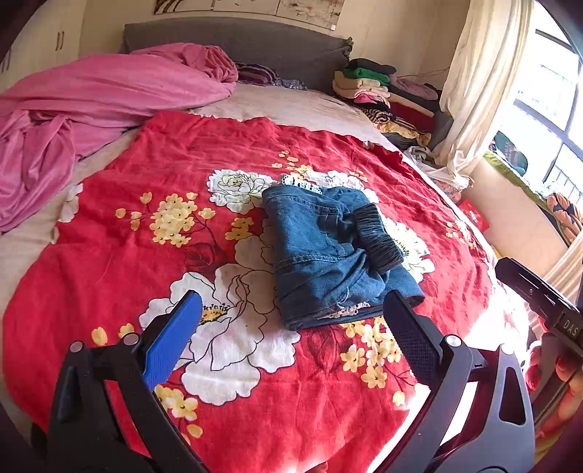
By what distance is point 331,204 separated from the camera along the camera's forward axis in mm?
280

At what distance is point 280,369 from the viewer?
0.17m

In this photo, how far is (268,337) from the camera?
18.3cm

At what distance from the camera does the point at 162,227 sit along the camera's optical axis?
0.817ft

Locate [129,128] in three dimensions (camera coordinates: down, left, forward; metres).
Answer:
(-0.301, 0.468, 0.474)

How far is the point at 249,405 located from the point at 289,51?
7.089ft

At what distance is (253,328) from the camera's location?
187mm

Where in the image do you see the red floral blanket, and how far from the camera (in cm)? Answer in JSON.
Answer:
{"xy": [146, 255], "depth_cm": 21.9}

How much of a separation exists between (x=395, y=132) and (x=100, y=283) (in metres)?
1.89

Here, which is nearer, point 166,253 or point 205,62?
point 166,253

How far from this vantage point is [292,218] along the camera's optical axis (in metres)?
0.24

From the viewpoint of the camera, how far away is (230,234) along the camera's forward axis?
26.5cm

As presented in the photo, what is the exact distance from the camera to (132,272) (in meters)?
0.20

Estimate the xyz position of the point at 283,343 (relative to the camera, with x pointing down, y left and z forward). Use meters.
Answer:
(0.099, 0.007, 0.183)

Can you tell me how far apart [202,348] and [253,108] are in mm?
874

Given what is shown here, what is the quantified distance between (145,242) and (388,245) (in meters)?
0.28

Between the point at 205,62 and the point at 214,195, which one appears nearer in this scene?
the point at 214,195

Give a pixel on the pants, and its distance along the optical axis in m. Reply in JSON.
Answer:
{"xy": [328, 251], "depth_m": 0.218}

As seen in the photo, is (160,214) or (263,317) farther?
(160,214)
